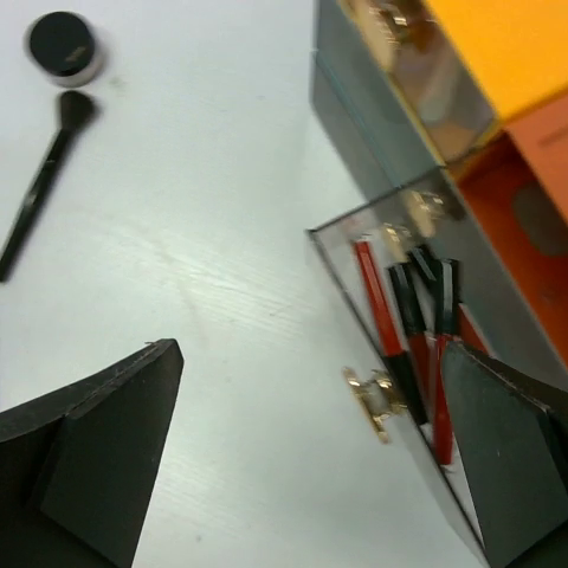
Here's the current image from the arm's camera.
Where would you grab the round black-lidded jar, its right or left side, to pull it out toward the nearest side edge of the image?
left

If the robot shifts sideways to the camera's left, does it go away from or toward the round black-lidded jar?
toward

